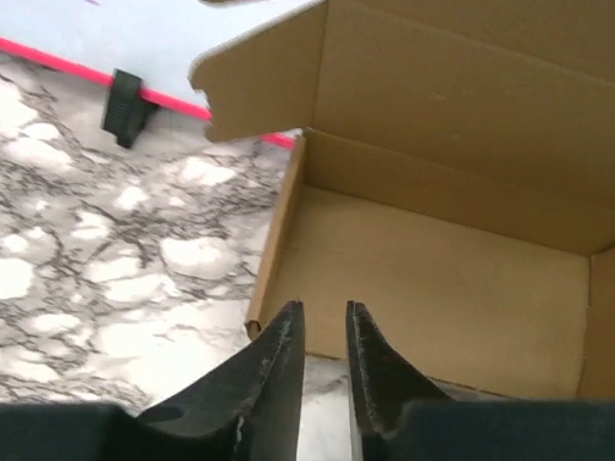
Query: farther from camera: the surface at (76, 312) than the surface at (399, 9)?
a: No
b: Yes
Result: b
